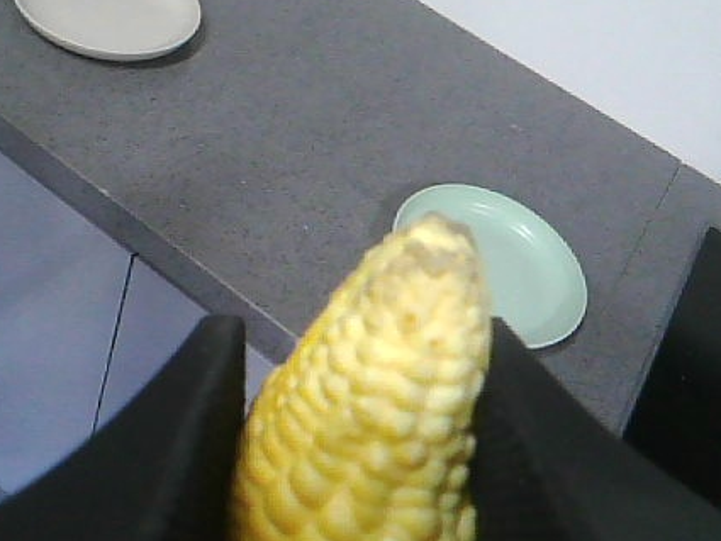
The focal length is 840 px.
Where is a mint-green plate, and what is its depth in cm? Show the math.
Location: (535, 272)
Edge pixels: (428, 188), (581, 324)
Apparent size = √((581 - 428)² + (324 - 188)²) = 205 px
True size ≈ 19.8 cm
Depth = focal length · true size / apparent size = 840 · 19.8 / 205 = 81.1 cm
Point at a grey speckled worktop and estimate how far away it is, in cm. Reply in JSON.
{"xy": [290, 112], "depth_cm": 91.2}
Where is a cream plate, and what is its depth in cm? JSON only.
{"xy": [106, 2], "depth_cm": 94.3}
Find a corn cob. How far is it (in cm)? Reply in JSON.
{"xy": [365, 468], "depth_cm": 9.5}
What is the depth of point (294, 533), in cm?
9.6
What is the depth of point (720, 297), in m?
0.908
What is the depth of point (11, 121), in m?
0.780
